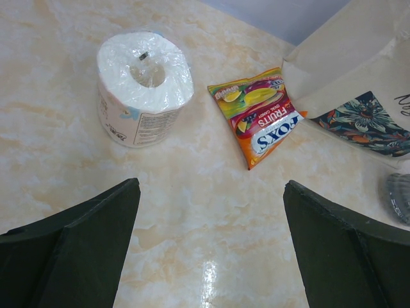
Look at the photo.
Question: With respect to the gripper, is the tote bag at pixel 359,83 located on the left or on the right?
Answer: Right

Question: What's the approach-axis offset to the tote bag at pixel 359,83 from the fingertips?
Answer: Roughly 23.8 centimetres

